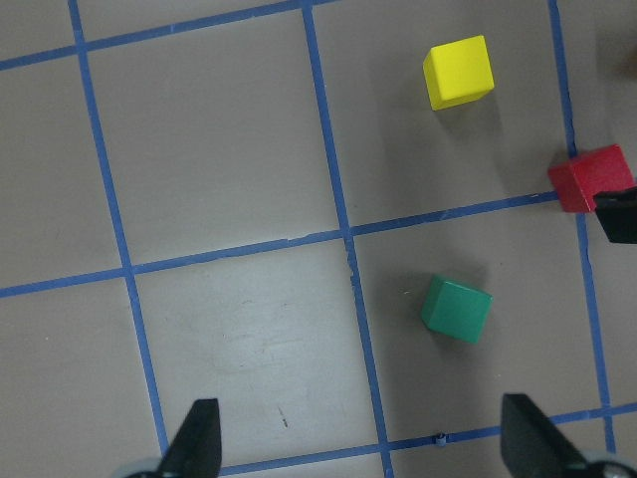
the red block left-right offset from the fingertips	Right: 0.240 meters
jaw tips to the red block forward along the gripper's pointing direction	0.274 meters
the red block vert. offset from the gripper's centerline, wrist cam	Up: 0.092 meters
